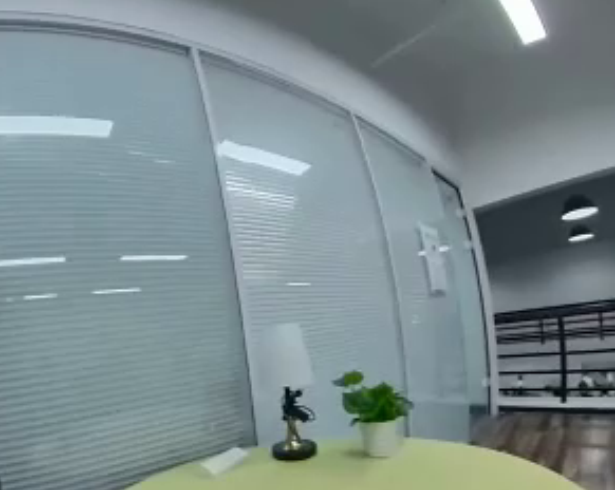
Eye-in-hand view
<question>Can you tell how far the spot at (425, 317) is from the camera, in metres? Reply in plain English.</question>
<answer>Close to 2.1 m.</answer>
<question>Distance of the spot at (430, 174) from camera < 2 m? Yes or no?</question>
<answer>no</answer>
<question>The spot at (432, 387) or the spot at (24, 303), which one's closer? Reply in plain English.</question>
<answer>Should be the spot at (24, 303).</answer>
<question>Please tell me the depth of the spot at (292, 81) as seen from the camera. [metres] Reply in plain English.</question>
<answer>I'd say 1.8 m.</answer>
